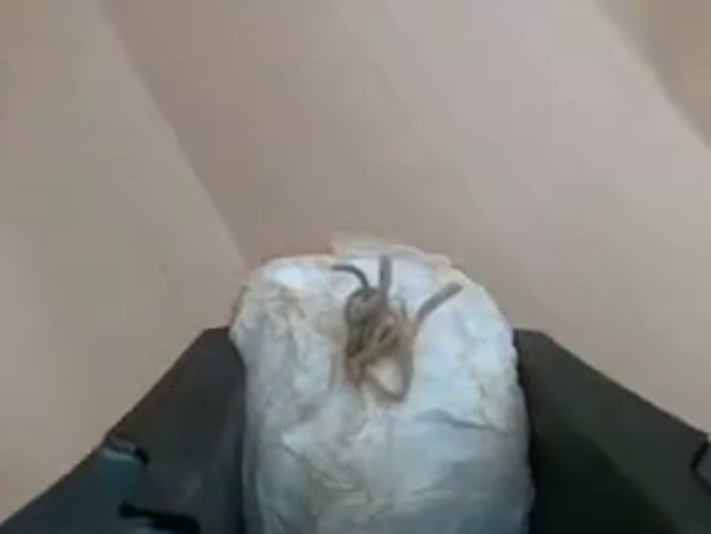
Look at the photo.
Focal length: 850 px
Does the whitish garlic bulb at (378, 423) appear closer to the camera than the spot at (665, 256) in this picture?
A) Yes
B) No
A)
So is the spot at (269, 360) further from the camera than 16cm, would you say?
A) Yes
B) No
B)
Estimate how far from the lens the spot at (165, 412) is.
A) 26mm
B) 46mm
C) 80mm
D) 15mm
C)
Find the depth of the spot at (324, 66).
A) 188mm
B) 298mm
A)
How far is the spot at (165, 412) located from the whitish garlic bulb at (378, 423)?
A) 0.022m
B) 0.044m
A)
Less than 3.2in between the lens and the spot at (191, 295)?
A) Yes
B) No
B)
